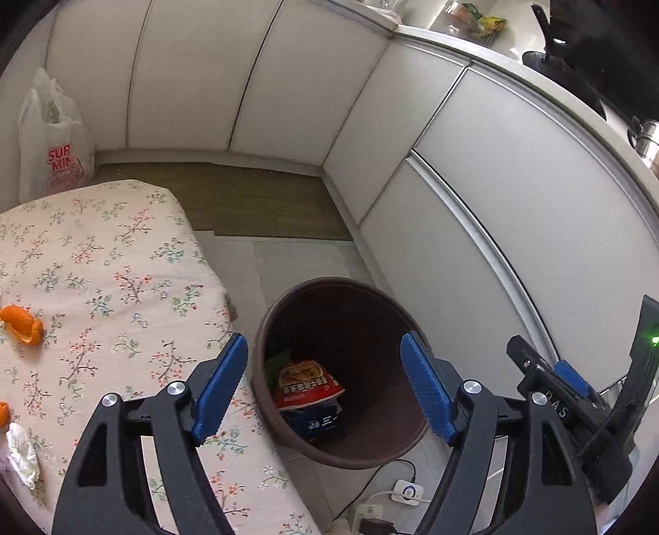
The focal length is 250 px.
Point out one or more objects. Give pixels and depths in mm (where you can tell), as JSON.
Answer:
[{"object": "blue box", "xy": [314, 422], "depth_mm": 400}, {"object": "red noodle-cup lid", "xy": [308, 384], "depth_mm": 433}, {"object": "crumpled tissue", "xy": [23, 451]}, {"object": "floral tablecloth", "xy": [124, 288], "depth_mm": 245}, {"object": "orange peel", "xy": [23, 322]}, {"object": "brown bin", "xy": [264, 329], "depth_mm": 269}]

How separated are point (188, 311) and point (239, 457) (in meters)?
0.179

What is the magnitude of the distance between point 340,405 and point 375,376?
0.136 metres

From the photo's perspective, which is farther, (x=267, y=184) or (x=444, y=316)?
(x=267, y=184)

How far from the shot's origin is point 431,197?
0.569 metres

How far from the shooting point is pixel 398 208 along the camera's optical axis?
0.671 meters

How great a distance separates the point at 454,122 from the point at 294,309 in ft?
1.843

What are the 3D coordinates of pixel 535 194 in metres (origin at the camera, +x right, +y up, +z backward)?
(0.398, 0.146, -0.338)

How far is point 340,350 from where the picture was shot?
1.567 feet

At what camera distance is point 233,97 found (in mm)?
660

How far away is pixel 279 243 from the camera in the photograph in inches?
30.42

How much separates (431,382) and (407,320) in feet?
1.015

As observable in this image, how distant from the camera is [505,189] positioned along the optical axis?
0.395m

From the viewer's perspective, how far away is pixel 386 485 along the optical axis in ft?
1.395

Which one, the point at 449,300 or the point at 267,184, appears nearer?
the point at 449,300

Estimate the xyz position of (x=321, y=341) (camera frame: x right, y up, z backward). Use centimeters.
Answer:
(-0.5, -13.1, -46.8)

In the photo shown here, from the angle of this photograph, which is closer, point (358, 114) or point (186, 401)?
point (186, 401)

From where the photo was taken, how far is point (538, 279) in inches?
13.52
